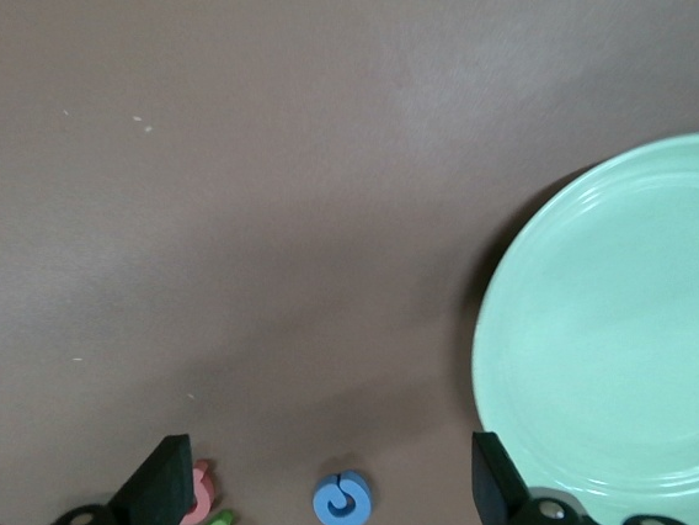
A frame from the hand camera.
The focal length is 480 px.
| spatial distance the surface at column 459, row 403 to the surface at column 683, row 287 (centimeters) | 12.5 |
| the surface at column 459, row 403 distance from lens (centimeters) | 24.9 |
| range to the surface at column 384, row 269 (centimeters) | 23.9 |
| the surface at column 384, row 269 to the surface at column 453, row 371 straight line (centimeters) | 6.5 |
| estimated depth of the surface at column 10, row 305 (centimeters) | 25.6 |
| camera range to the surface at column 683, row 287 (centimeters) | 22.9 |
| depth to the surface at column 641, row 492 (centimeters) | 24.2 |
